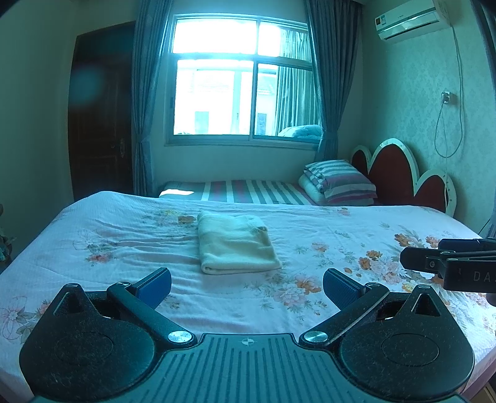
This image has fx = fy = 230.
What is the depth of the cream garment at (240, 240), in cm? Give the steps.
Actual size ≈ 18.0 cm
Endpoints: (198, 243), (269, 238)
Size in the image = sqrt((269 - 198)^2 + (243 - 238)^2) = 71 px
Depth = focal length * actual size / size in the image = 230 * 18.0 / 71 = 58.3 cm
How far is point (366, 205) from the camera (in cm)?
181.9
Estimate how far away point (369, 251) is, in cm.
62.8
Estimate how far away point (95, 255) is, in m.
0.499
